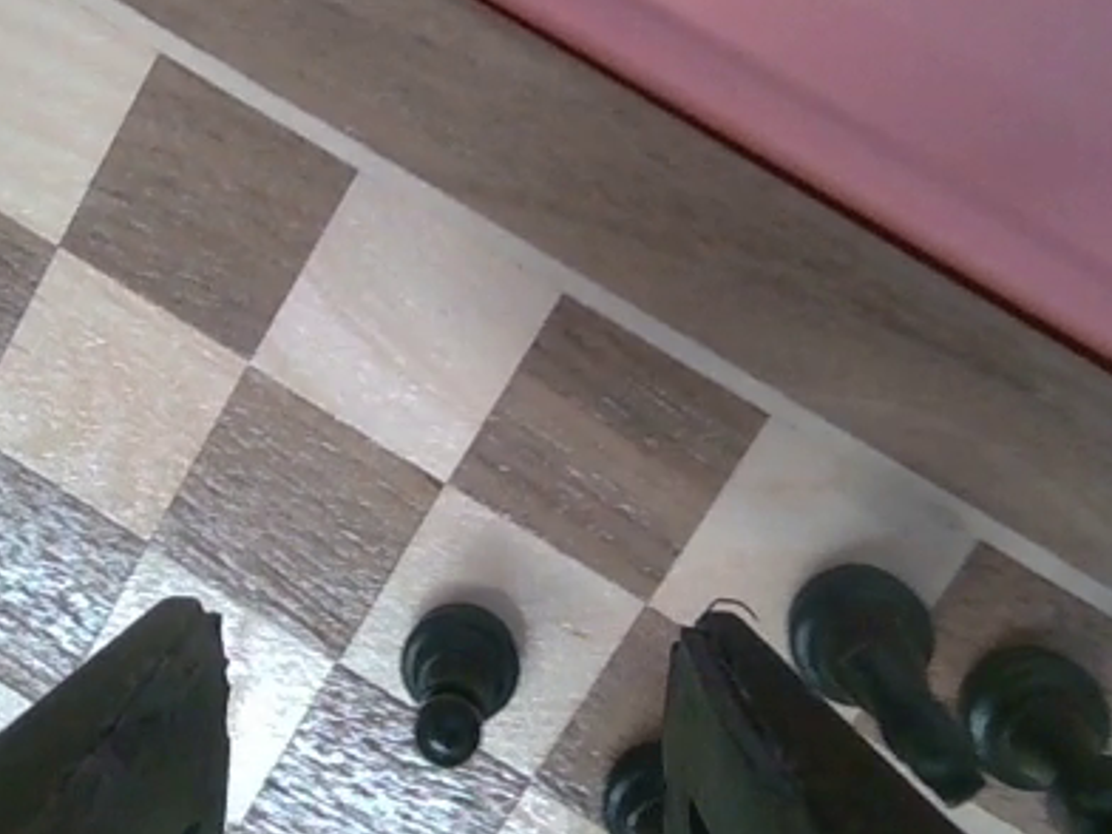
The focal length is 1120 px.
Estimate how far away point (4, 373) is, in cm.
15.2
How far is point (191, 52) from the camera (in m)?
0.14
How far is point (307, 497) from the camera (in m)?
0.15
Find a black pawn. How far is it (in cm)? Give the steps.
Location: (458, 662)
Opposite edges: (407, 686), (514, 686)
Size in the image = 514 - 407 = 107 px
True size: about 1.4 cm
Depth = focal length * true size / size in the image = 1120 * 1.4 / 107 = 14.7 cm
